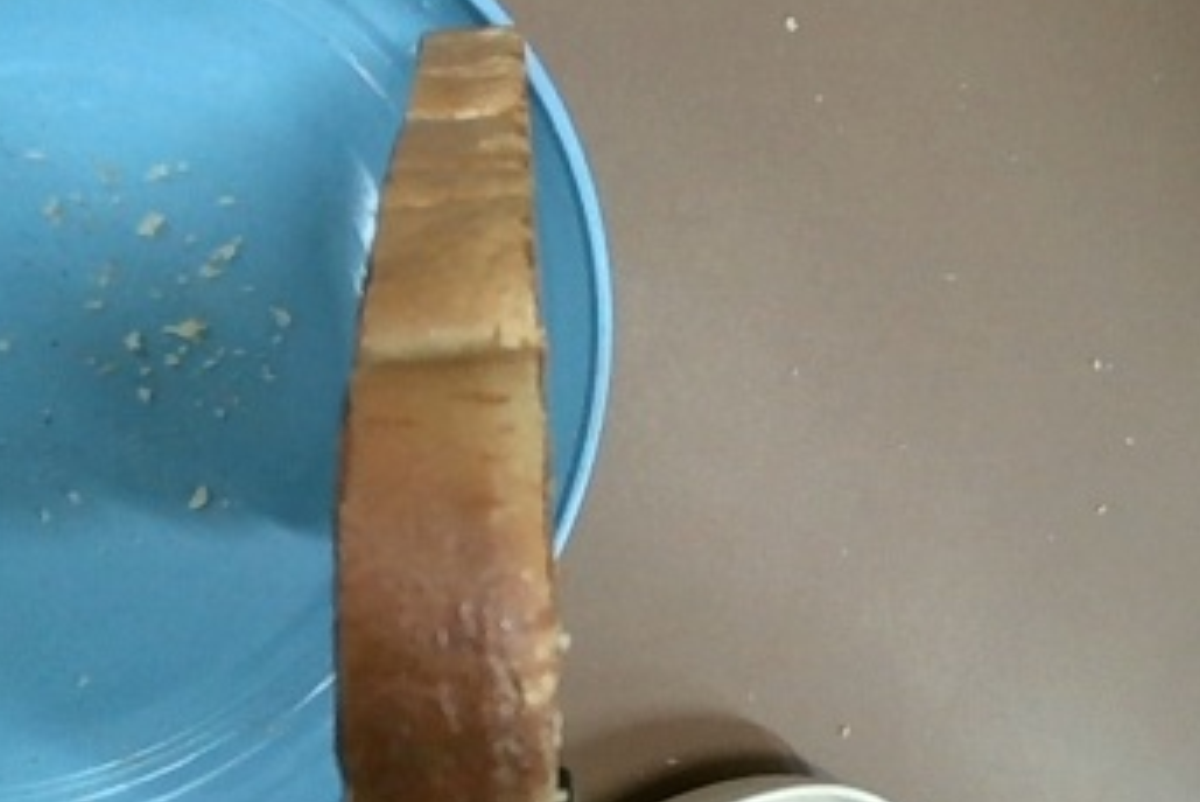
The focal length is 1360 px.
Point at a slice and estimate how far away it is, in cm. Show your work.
Pixel: (453, 649)
Opposite edges: (340, 595), (550, 590)
Size in pixels = sqrt((550 - 340)^2 + (595 - 590)^2) = 210 px
Actual size: about 1.7 cm
Depth = focal length * actual size / size in pixels = 1360 * 1.7 / 210 = 11.0 cm
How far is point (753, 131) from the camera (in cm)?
30.6
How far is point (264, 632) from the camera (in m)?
0.268
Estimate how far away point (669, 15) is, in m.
0.282
